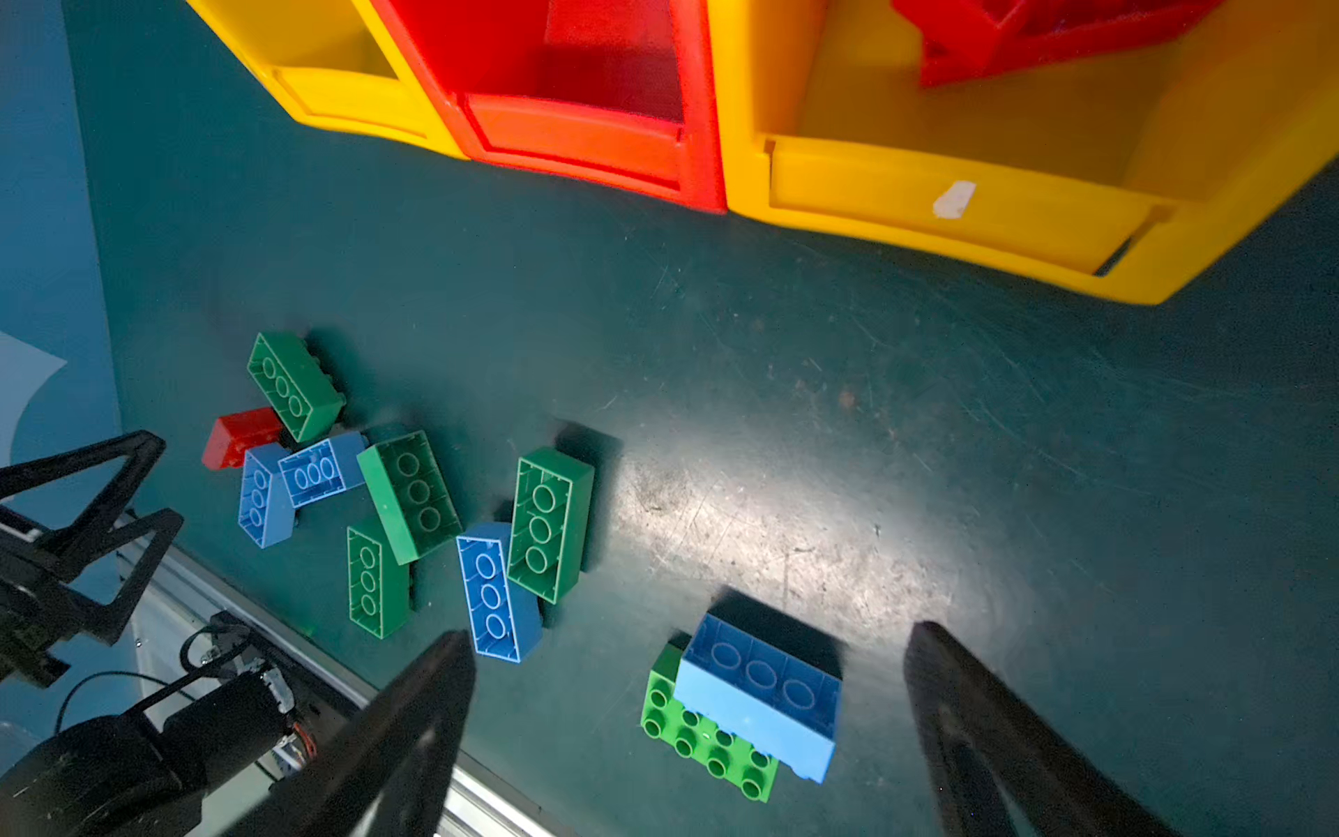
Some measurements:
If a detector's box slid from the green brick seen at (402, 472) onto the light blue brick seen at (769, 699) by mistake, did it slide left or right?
right
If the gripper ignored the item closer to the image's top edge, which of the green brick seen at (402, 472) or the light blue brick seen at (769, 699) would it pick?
the light blue brick
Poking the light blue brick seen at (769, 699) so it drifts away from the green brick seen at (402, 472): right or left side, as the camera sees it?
left
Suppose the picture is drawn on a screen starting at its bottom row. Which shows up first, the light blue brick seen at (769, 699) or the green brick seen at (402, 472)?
the light blue brick
